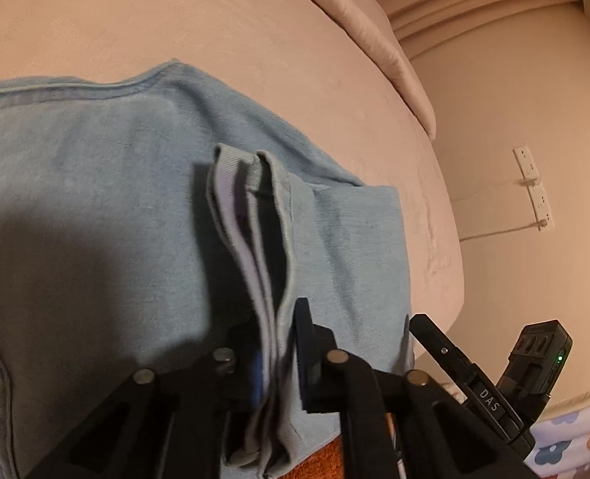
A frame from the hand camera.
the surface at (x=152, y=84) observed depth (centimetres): 9.9
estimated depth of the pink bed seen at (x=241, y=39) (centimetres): 17.9
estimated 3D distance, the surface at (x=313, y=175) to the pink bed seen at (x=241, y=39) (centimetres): 14.8
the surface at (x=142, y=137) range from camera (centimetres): 9.5
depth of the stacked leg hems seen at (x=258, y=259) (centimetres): 10.5
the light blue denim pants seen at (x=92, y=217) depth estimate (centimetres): 7.6
